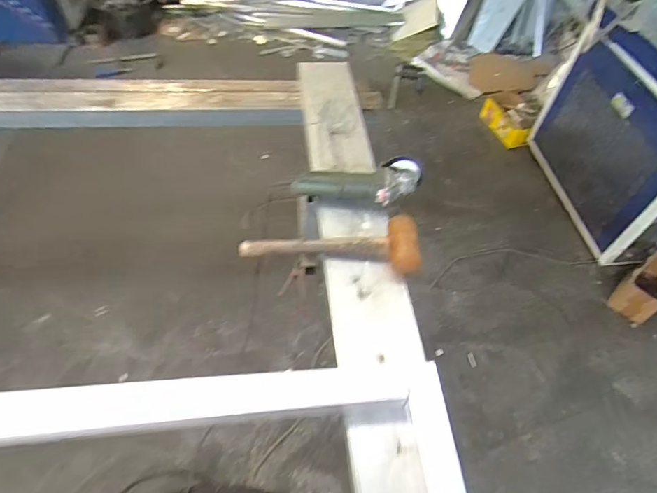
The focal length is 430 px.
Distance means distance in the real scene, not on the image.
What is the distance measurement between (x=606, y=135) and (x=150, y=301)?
1.662 m

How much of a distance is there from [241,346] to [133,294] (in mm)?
471

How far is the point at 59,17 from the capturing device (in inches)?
78.90

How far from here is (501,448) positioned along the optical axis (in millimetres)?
1235

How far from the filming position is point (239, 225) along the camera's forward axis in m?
1.668

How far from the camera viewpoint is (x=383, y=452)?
63.4cm

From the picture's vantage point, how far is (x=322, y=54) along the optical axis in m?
2.295

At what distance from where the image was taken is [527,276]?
1.651 metres

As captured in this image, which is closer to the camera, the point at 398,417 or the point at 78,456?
the point at 398,417

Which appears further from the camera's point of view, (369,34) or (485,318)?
(369,34)

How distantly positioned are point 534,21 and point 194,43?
1.839 meters

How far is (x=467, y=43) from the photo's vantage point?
7.561 feet

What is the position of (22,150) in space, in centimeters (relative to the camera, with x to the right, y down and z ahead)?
(-105.3, -32.9, 150.4)

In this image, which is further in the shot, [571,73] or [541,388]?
[571,73]

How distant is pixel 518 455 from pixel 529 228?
96.1cm

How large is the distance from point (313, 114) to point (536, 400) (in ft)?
3.551

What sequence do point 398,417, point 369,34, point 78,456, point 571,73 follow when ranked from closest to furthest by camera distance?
1. point 398,417
2. point 78,456
3. point 571,73
4. point 369,34

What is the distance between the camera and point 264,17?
241.0 centimetres

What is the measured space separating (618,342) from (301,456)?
1.109m

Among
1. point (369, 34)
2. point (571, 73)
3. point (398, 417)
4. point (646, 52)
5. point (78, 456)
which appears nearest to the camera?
point (398, 417)

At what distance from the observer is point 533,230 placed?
1.814 meters

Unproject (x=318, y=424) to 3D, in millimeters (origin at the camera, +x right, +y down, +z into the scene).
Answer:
(-26, 498, 1200)

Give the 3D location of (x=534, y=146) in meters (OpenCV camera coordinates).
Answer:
(0.896, -0.437, 1.843)
